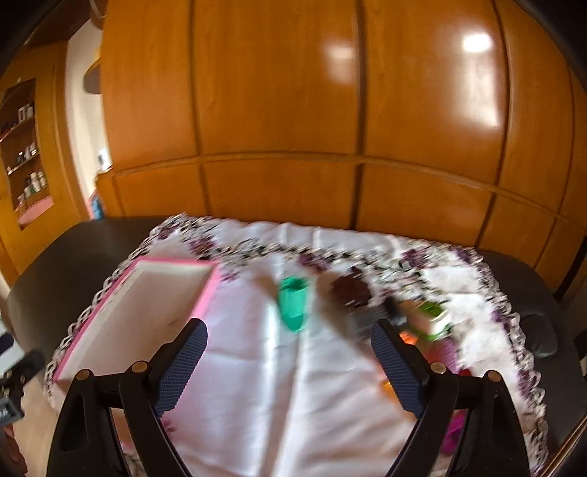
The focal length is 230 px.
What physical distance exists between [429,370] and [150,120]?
0.71 metres

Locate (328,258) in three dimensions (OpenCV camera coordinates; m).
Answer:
(0.075, 0.003, 0.419)

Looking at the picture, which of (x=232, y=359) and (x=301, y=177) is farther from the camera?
(x=301, y=177)

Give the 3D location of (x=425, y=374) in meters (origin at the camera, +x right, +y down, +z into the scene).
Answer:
(0.050, 0.043, 0.063)

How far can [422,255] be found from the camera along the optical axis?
1.364ft

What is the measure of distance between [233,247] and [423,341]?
0.38 m

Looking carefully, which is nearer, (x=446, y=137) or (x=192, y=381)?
(x=192, y=381)

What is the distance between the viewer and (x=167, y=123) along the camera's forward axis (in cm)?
45.2

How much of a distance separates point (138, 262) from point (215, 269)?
18.2cm

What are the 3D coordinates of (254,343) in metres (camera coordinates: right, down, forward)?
(-0.044, 0.113, 0.275)

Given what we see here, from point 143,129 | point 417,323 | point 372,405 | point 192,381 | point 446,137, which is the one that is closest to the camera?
point 372,405

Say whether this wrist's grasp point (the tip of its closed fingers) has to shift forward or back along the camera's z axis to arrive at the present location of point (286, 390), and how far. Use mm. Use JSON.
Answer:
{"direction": "forward", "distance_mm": 95}

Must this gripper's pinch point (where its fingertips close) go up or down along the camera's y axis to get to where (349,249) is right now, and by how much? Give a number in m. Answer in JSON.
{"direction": "up", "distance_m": 0.051}

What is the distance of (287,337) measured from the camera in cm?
28.5

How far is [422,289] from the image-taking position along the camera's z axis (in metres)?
0.34

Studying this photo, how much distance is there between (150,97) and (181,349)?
2.144 ft

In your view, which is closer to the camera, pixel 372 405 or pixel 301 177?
pixel 372 405

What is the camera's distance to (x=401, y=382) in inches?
2.76

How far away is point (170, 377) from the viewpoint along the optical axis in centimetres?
6.7

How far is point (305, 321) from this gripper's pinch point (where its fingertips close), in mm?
184

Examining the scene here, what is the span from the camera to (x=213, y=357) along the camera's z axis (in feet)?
0.83

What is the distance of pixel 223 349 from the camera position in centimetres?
26.6

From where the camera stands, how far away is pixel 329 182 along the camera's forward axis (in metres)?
0.49

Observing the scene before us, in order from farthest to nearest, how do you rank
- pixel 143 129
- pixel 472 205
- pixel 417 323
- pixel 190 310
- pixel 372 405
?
1. pixel 143 129
2. pixel 472 205
3. pixel 190 310
4. pixel 417 323
5. pixel 372 405

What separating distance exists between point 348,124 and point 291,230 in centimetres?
26.6

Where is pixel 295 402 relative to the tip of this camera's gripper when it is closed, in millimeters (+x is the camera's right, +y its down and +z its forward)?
(6, 125, 83)

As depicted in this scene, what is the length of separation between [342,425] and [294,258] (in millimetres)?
296
